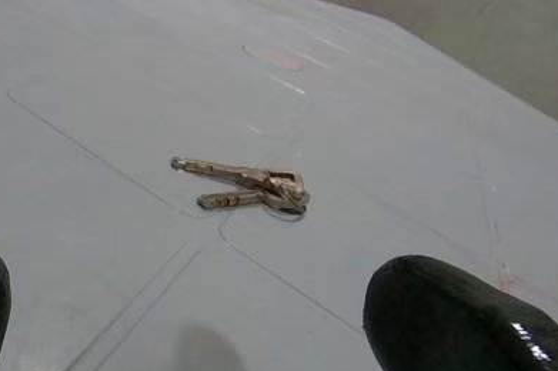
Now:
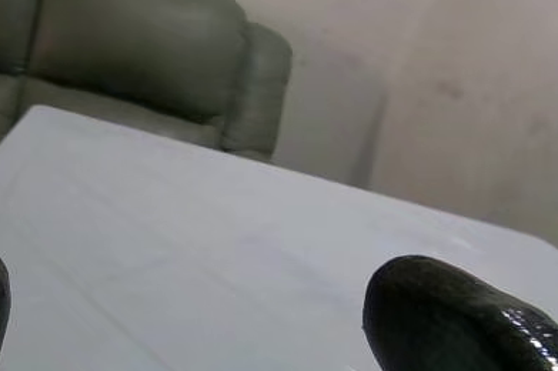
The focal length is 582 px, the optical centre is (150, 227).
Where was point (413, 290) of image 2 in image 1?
on the gripper
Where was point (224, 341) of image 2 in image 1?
[18, 47]
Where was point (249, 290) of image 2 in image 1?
[61, 19]
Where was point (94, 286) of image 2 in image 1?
out of view
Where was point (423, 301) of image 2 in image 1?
on the gripper
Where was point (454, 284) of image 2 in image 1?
on the gripper
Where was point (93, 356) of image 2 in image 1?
out of view
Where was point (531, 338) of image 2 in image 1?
on the gripper
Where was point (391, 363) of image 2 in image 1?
on the gripper
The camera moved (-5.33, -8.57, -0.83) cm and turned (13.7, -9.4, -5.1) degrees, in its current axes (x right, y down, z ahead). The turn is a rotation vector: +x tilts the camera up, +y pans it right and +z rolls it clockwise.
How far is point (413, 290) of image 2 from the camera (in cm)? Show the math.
In image 1: it moves with the camera, so can't triangulate
Depth ≈ 8.9 cm
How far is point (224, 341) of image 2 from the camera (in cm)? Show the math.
In image 1: (18, 47)
Lens distortion: small
With the camera's turn undone = (18, 47) rotated by (-13.7, 9.4, 5.1) degrees = (129, 188)
Parallax in y = 188 - 341 = -153 px
Pixels from centre = 188 - 227 = -39 px
Depth = (focal length * move down - pixels from centre * move ahead) / parallax = (582 * (-8.57) - (-39) * (-0.83)) / (-153) = (-4987.74 - 32.37) / (-153) = -5020.11 / (-153) = 32.8 cm
